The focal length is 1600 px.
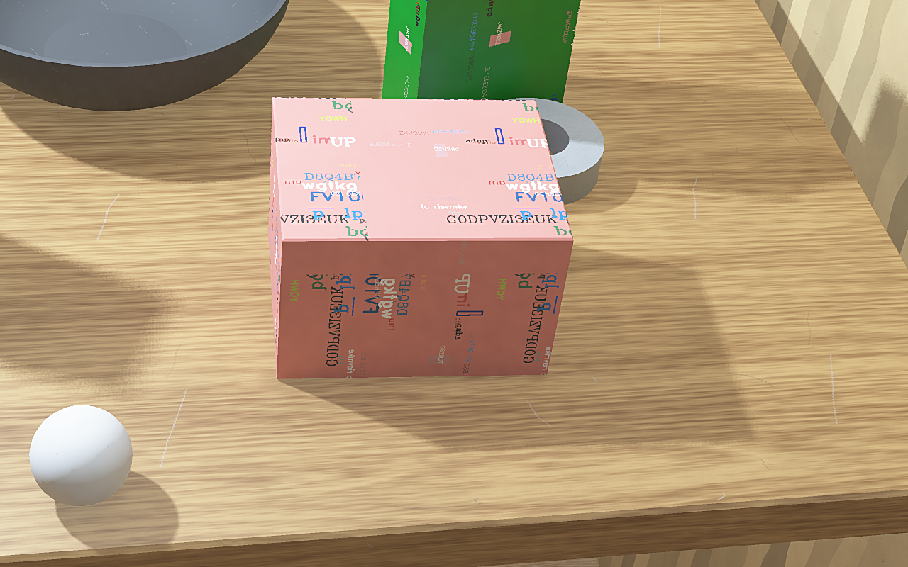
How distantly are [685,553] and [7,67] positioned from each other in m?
0.720

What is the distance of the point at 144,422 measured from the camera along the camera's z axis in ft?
2.225

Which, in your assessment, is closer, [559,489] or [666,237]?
[559,489]

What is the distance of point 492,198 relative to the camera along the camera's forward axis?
68.4cm

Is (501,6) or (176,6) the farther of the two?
(176,6)

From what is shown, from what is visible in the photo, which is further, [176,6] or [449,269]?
[176,6]

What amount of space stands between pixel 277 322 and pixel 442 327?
7.2 cm

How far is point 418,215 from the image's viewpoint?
0.670 m

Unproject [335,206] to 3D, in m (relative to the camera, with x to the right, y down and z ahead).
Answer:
(-0.049, -0.032, 0.669)

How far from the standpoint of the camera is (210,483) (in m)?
0.657

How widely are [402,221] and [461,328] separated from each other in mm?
60

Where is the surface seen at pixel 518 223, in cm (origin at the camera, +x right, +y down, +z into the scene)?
(2.7, -2.5, 67.3)

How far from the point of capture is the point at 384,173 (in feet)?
2.262

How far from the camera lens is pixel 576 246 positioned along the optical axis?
794 millimetres

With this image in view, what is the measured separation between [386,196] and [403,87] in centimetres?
16.3

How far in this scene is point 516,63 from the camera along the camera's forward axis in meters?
0.841

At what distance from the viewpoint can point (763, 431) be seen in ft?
2.333
